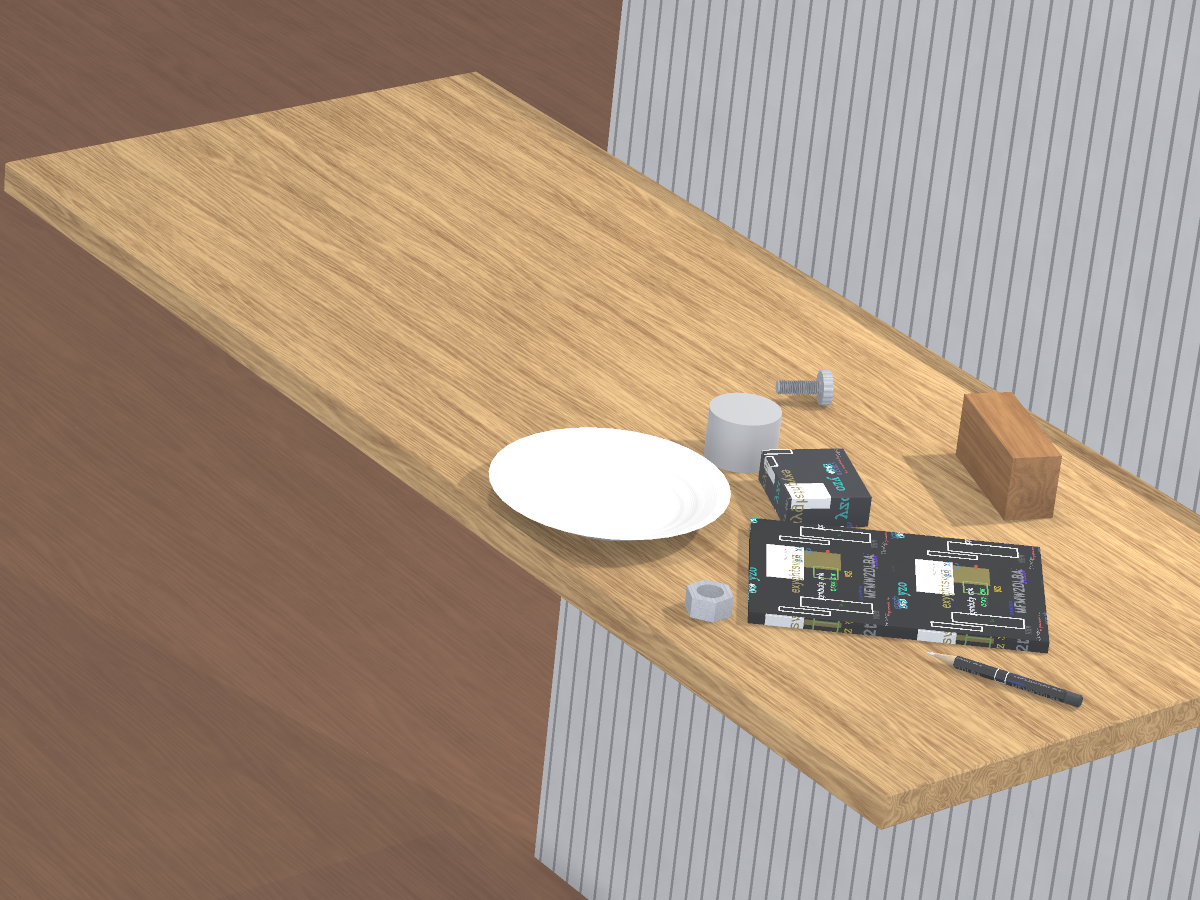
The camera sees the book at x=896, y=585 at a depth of 3.6 metres.
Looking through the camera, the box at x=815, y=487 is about 3.7 metres away.
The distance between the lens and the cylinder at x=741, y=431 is 3.8 metres.
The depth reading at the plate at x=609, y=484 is 3.7 metres.
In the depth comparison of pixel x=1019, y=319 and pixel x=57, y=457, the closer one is pixel x=1019, y=319.
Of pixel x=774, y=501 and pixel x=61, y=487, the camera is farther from pixel x=61, y=487.
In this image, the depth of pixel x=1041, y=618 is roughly 3.6 metres.
